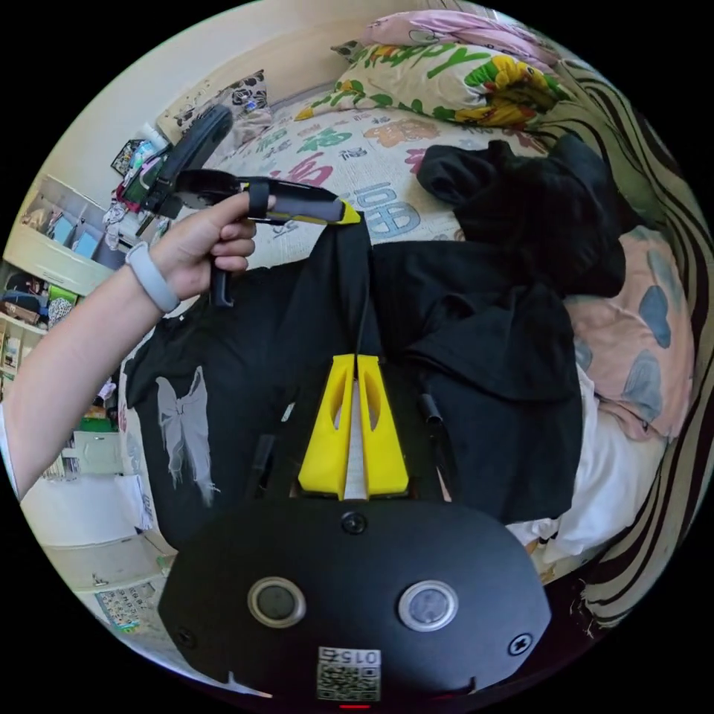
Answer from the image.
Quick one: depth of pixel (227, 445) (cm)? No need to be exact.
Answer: Maybe 26 cm.
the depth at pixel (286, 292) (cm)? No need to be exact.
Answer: It's 26 cm away.
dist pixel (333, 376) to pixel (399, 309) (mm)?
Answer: Straight line: 135 mm.
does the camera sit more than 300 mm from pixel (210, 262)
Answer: No
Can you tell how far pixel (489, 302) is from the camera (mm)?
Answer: Roughly 168 mm from the viewpoint.
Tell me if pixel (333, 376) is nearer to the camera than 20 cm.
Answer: Yes
